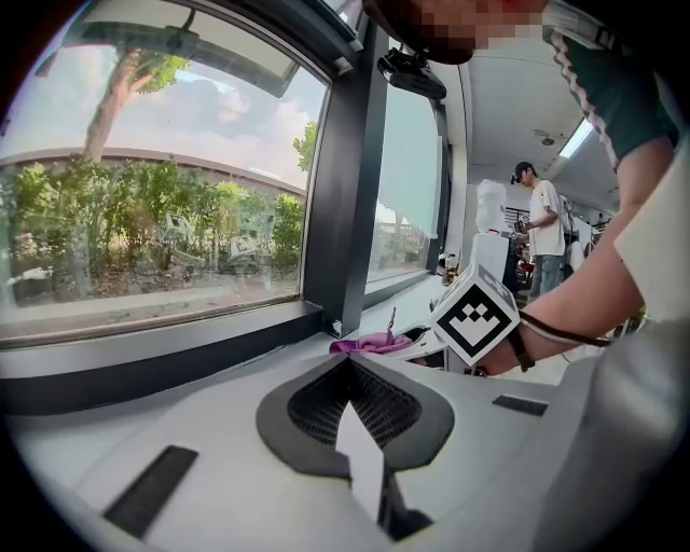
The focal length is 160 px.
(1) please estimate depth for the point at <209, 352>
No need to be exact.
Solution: Estimated at 0.16 metres.
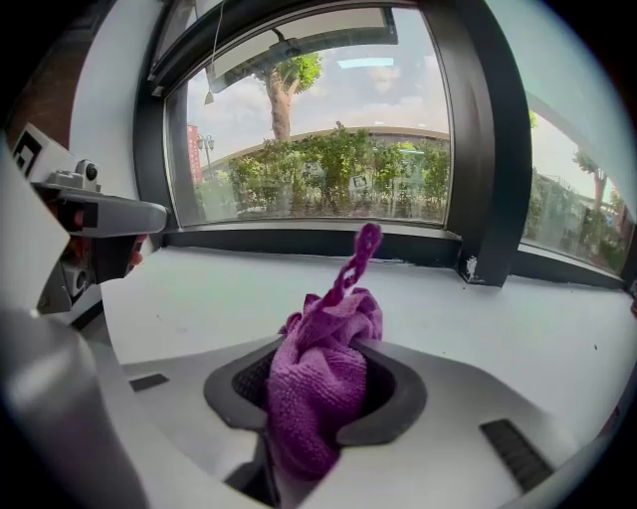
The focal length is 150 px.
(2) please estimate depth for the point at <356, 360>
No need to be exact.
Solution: Estimated at 0.07 metres.
